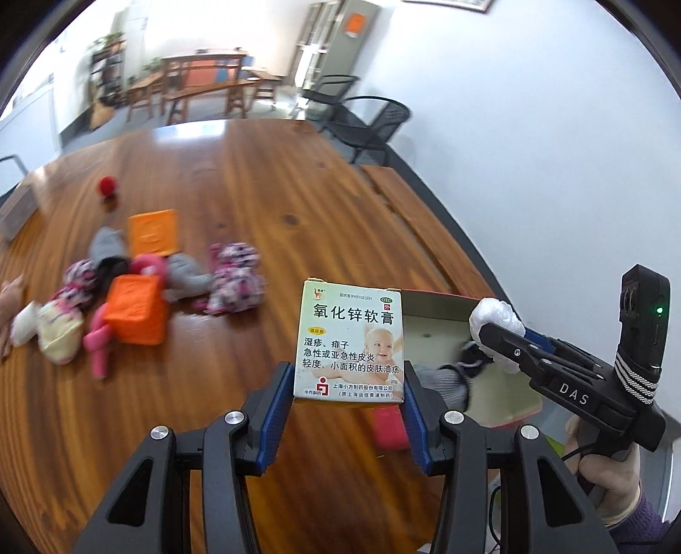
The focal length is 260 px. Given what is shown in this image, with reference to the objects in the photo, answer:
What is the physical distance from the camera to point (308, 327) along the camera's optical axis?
10.1cm

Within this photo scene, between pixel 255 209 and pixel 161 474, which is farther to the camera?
pixel 255 209

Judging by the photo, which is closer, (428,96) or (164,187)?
(164,187)

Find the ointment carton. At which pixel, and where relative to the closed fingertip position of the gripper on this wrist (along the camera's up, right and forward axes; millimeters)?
[351,345], offset (17, 3, -30)

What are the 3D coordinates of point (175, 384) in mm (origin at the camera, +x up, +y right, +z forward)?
(-85, -173, 217)

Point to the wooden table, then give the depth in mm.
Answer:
(264, 179), 442 mm

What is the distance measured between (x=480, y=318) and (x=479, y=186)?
5.401 ft

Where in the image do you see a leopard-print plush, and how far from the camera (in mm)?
(236, 277), 263 mm

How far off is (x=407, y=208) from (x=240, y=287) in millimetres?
1051

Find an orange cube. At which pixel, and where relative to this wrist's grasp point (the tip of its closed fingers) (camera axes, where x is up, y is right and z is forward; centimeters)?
[136, 309], offset (2.6, -19.9, 6.2)

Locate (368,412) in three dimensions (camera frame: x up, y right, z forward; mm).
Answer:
(-124, 25, 271)

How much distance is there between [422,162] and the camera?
1.810m

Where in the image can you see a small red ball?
(107, 186)

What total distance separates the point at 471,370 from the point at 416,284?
0.526ft

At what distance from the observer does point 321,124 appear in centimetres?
248.9

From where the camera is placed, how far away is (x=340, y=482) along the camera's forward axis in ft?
0.715

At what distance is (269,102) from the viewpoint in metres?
2.579

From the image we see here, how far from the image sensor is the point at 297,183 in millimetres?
464

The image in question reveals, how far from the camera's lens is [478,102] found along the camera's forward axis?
122.2 cm

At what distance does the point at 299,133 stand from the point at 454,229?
4.584 feet

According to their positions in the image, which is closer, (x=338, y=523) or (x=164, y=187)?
(x=338, y=523)

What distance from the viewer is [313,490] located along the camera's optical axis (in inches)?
8.09
